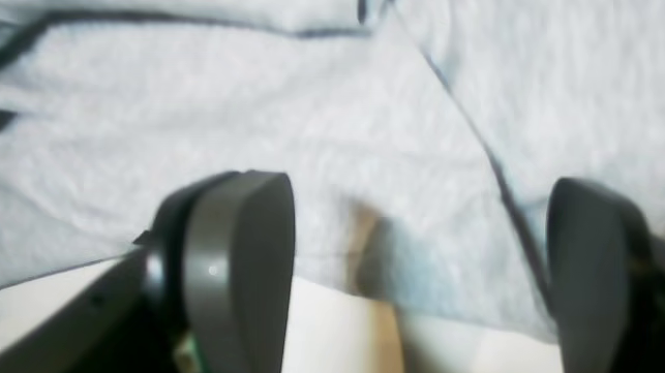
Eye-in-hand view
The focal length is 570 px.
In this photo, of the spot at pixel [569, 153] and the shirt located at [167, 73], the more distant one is the shirt located at [167, 73].
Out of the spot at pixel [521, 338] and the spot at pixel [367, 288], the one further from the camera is the spot at pixel [367, 288].
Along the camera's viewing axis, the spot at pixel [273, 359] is 9.9 cm out.
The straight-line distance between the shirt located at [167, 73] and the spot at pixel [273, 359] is 14.0 cm.
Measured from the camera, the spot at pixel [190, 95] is 20.7 cm away.
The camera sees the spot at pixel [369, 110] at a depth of 16.7 cm.
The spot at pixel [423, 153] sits 15.7 cm from the camera.
